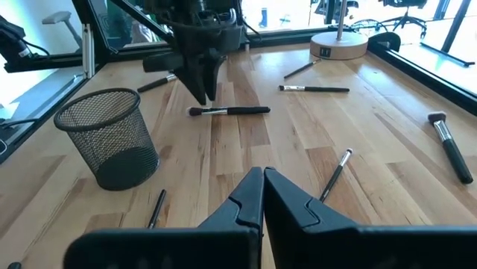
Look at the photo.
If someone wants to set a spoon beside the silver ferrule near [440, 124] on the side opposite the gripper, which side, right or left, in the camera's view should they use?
right
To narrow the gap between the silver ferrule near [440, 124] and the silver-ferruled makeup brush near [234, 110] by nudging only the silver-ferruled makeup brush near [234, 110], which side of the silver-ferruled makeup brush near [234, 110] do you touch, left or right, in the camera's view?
left
